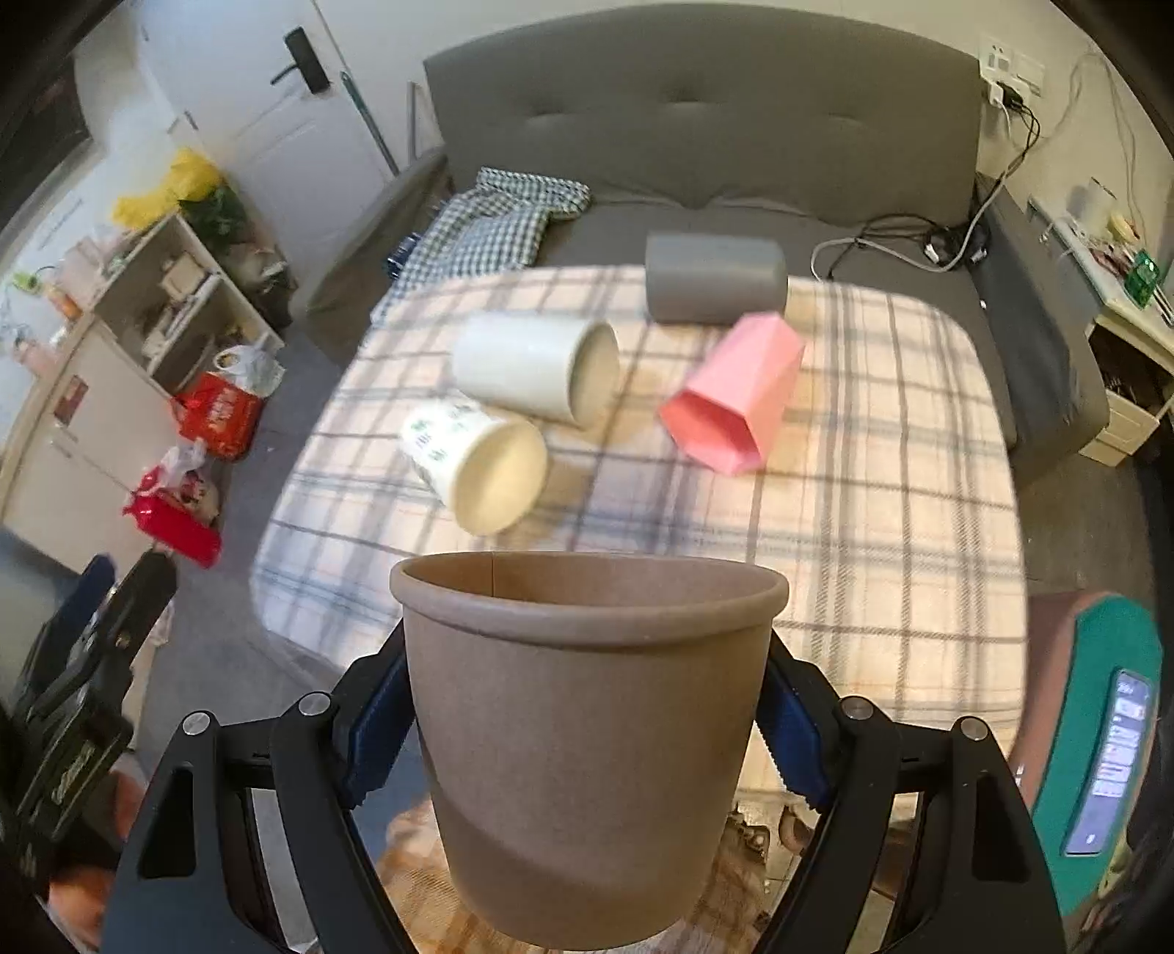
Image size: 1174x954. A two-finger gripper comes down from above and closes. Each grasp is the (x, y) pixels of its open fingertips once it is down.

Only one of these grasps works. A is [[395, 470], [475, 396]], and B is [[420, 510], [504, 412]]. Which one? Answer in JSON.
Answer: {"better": "B", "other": "off_balance"}

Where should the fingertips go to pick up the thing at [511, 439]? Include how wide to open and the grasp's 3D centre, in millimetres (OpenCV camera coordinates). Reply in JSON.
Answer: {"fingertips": [[413, 496], [503, 412]], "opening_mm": 77, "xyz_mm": [-80, -24, 272]}

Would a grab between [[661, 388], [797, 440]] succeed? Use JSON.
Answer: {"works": true}

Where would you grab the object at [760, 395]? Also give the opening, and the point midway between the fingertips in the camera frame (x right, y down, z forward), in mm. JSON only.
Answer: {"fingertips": [[691, 371], [809, 413]], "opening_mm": 79, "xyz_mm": [99, -63, 259]}

